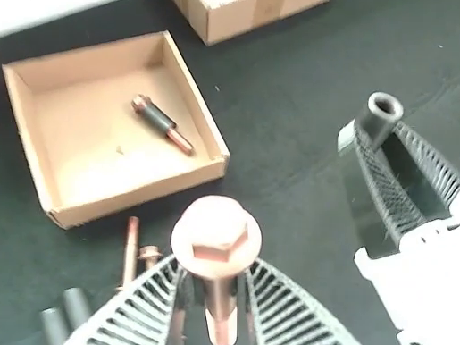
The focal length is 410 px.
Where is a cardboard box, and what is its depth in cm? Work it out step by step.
Location: (28, 122)
Edge pixels: (24, 150), (201, 96)
Apparent size = sqrt((201 - 24)^2 + (150 - 96)^2) = 185 px
True size: about 16.6 cm
Distance from the camera = focal length * true size / apparent size = 410 * 16.6 / 185 = 36.8 cm
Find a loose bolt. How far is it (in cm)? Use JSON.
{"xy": [130, 256], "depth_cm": 35.7}
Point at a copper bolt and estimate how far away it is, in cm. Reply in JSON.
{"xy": [215, 239], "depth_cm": 9.9}
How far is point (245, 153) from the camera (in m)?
0.421
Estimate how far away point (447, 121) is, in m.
0.484
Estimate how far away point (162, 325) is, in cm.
9.4
